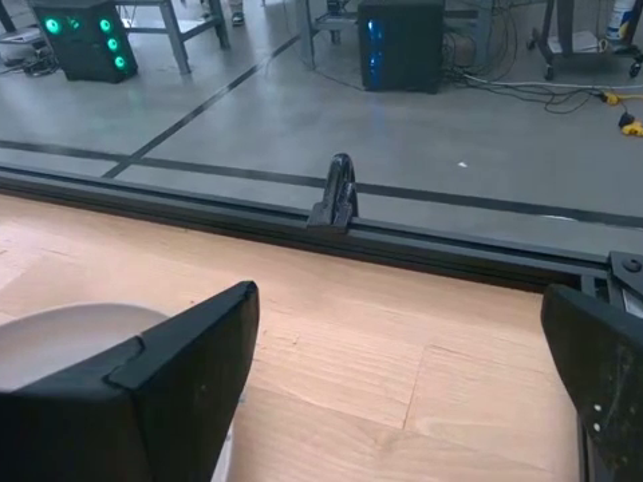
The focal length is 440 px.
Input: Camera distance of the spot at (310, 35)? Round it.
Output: Depth: 297 cm.
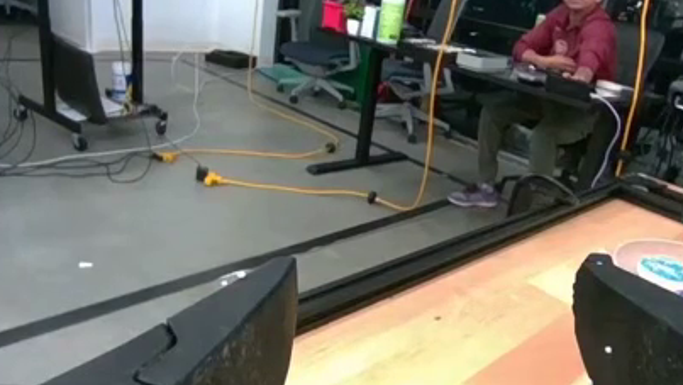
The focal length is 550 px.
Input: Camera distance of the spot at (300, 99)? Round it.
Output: Depth: 404 cm.
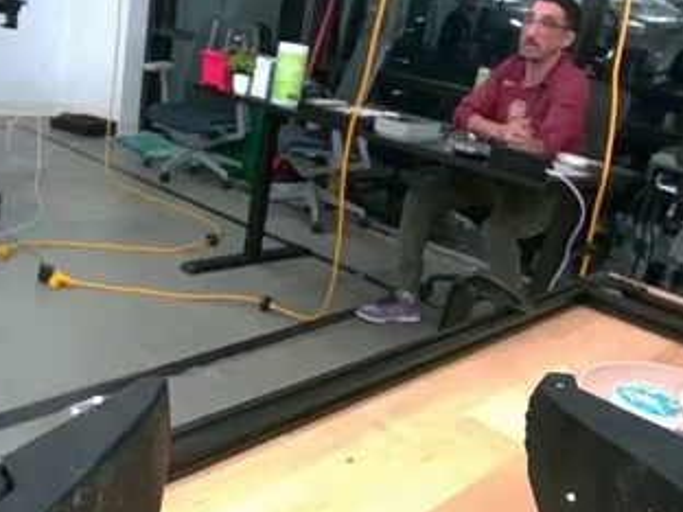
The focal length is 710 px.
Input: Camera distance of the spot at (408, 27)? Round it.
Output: Depth: 370 cm.
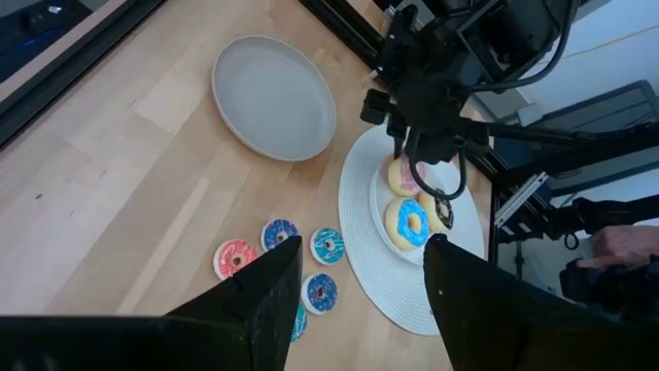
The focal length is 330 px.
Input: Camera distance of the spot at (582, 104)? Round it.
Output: Depth: 177 cm.
